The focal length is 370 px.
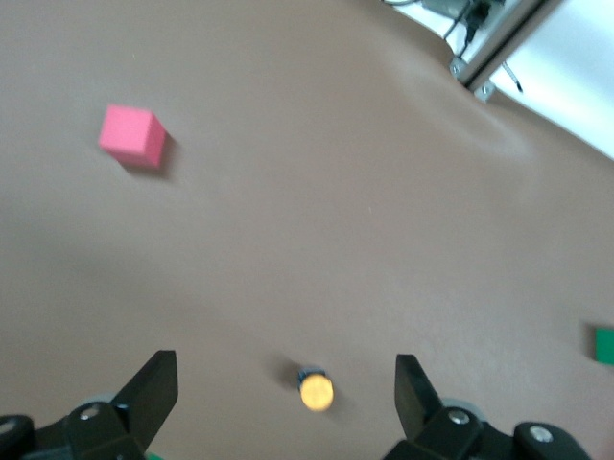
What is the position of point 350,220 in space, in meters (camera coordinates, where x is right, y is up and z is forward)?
(0.060, 0.019, 0.547)

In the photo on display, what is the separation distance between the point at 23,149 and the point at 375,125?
518mm

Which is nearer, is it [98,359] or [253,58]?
[98,359]

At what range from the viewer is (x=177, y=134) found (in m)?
0.550

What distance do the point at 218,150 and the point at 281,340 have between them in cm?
29.0

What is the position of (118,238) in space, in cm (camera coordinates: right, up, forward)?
(-27.0, -0.6, 52.1)

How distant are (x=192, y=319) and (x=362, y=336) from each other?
9.34 inches

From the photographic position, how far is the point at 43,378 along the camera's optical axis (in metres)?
0.487

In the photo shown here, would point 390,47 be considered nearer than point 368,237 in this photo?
No

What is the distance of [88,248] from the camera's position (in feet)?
1.695

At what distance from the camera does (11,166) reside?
0.527 meters

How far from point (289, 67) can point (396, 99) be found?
17.5cm

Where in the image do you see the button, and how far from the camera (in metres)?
(316,391), 0.436 metres

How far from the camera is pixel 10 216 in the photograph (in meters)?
0.516

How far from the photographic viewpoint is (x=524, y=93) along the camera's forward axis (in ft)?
1.959

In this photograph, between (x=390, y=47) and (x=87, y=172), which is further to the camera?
(x=390, y=47)

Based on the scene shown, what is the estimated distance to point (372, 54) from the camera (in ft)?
1.937

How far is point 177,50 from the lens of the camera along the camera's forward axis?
0.571 m
